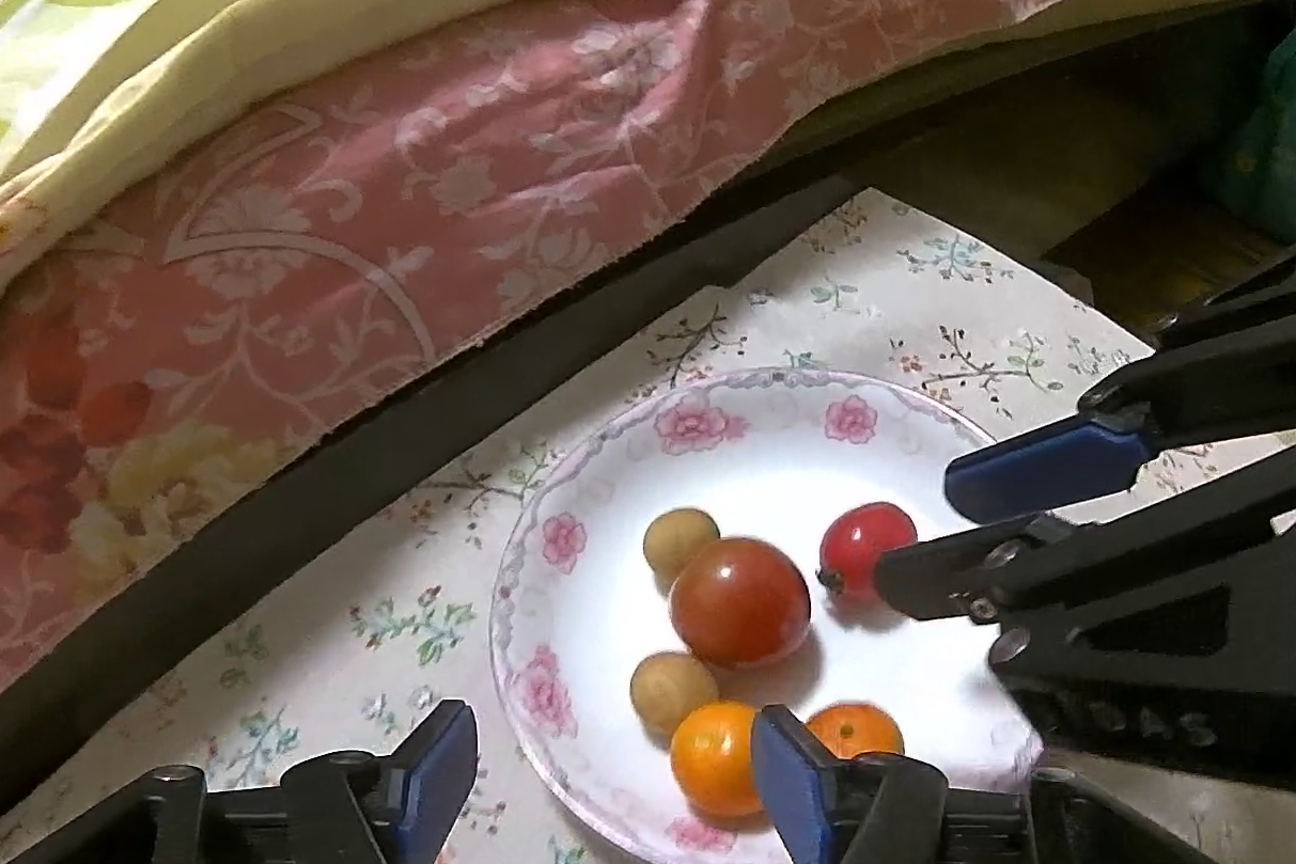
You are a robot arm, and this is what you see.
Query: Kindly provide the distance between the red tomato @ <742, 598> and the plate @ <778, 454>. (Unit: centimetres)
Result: About 8.2 cm
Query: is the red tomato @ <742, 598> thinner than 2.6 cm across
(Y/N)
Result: N
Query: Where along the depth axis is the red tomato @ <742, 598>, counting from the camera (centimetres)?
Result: About 22.4 cm
